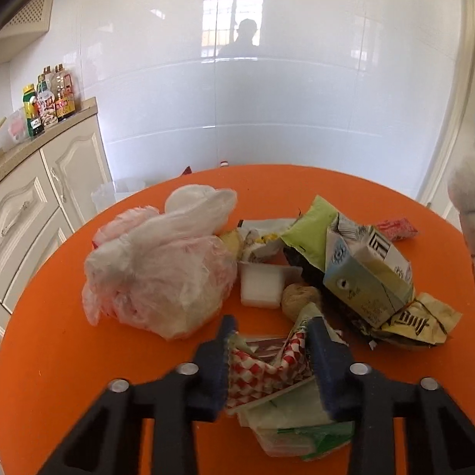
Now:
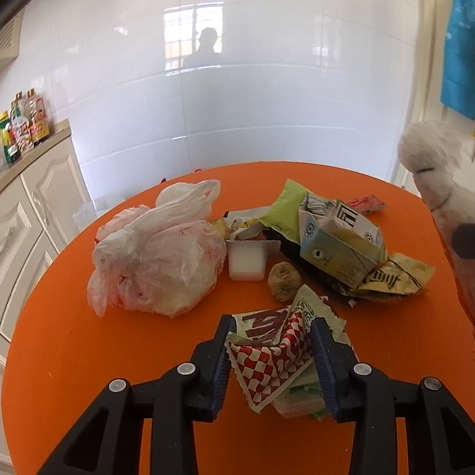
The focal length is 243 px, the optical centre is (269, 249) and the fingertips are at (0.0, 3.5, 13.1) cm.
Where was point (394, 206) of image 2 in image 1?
[426, 235]
